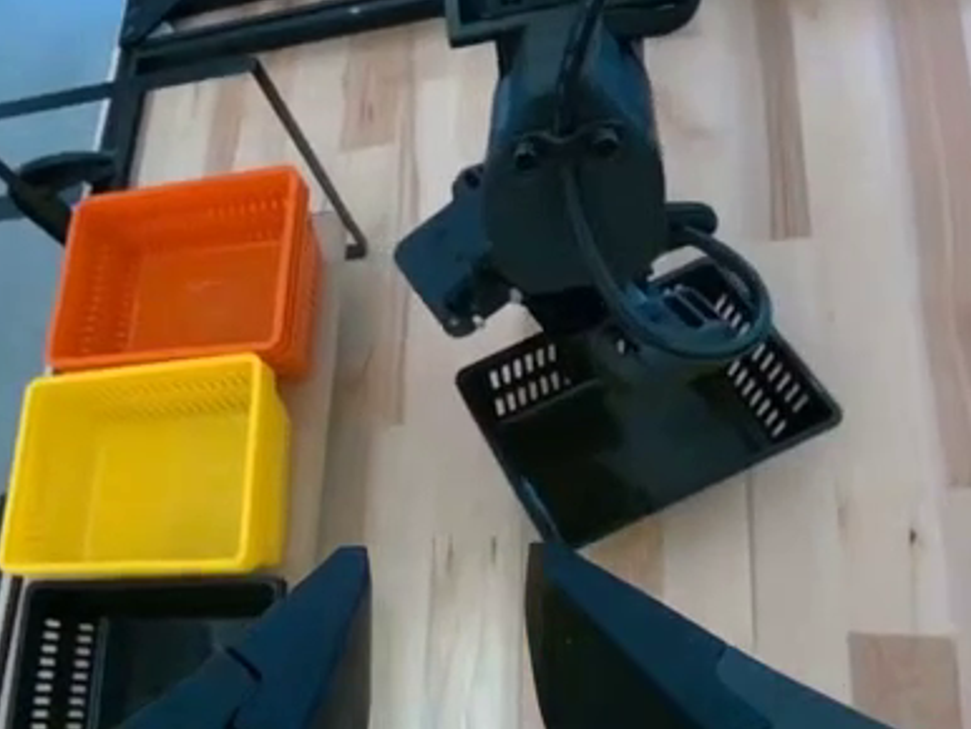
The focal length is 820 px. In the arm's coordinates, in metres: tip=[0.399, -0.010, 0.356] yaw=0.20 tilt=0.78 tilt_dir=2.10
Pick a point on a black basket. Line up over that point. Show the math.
Black basket: pixel (665, 448)
Spot straight below the gripper: (600, 715)
Gap right in the picture: about 0.051 m
Gap up in the picture: about 0.143 m
Picture right, in the arm's axes = (cos(yaw), sin(yaw)) = (cos(0.20), sin(0.20)) = (0.980, 0.199)
Picture up, in the arm's axes = (-sin(yaw), cos(yaw)) = (-0.199, 0.980)
Move = gap right * picture right + gap up * picture up = 0.051 * (0.980, 0.199) + 0.143 * (-0.199, 0.980) = (0.022, 0.150) m
New position = tip + move = (0.399, -0.010) + (0.022, 0.150) = (0.421, 0.140) m
Length of the move = sqrt(0.022^2 + 0.150^2) = 0.152 m
Lined up already (within 0.02 m)? 0.152 >= 0.02, so no
